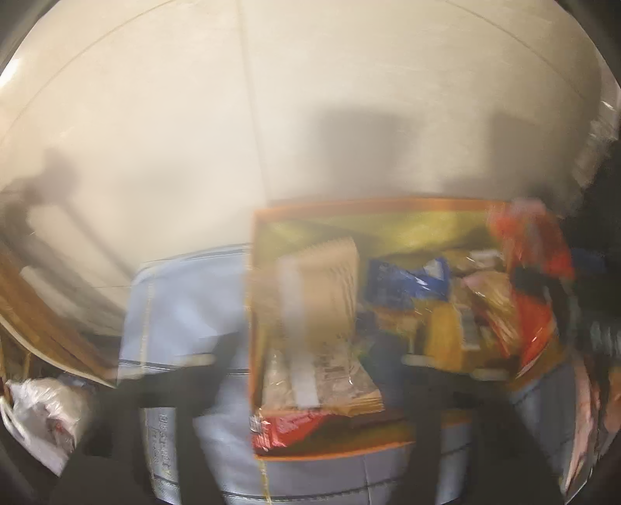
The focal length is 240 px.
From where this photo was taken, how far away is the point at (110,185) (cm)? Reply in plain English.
The depth is 20.1 centimetres.
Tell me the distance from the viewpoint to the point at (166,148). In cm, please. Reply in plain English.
The depth is 18.6 centimetres.
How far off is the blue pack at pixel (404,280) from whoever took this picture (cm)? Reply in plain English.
24.5 centimetres.
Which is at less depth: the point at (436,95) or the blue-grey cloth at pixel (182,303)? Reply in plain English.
It's the point at (436,95).
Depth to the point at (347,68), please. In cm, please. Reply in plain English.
Looks like 14.7 centimetres.
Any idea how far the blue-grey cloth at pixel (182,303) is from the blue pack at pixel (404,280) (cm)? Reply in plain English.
Roughly 28.1 centimetres in a straight line.
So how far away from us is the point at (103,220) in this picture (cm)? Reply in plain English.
I'd say 23.9 centimetres.
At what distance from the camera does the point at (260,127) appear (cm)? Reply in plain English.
Around 18.4 centimetres.
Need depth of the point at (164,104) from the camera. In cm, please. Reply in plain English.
The depth is 15.0 centimetres.
